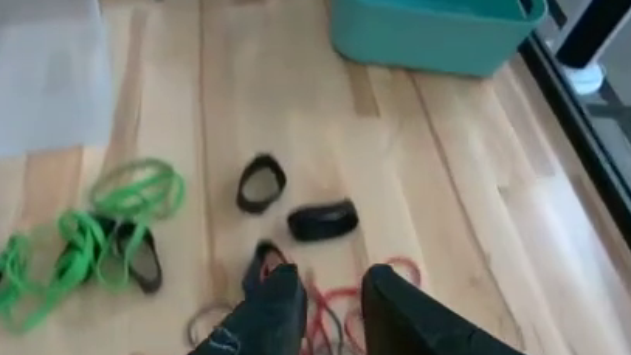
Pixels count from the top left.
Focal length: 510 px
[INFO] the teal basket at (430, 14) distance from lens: 44 centimeters
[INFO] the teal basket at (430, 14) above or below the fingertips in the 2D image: above
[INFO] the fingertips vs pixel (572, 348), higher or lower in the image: higher
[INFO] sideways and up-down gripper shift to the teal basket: right 11 centimeters and up 6 centimeters
